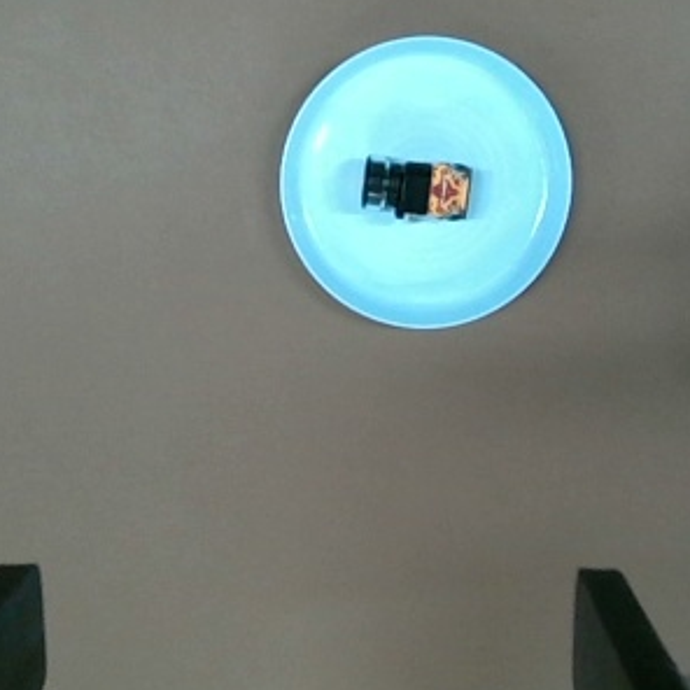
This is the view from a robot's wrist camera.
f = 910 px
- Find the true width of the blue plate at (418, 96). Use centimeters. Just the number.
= 18.6
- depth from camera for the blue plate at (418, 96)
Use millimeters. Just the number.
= 584
